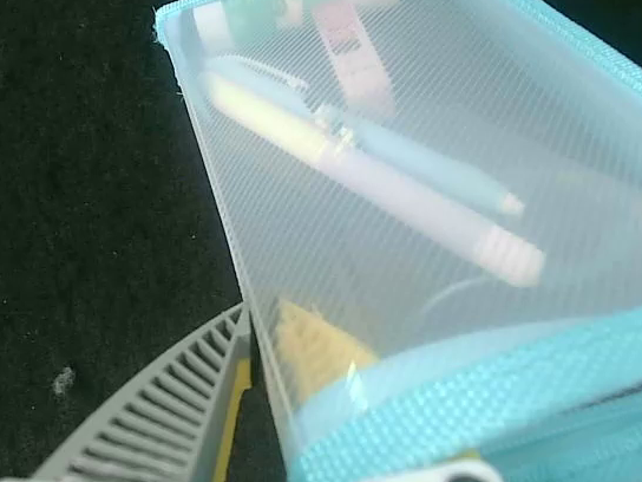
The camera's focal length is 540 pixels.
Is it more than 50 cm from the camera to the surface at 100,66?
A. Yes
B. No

B. No

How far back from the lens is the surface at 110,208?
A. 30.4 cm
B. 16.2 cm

A. 30.4 cm

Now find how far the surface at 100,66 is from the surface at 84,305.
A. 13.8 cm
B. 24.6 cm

A. 13.8 cm

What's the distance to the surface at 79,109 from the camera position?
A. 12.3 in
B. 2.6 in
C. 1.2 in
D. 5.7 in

A. 12.3 in

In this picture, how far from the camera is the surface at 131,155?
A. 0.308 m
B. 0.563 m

A. 0.308 m

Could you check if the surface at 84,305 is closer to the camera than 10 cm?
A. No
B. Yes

A. No

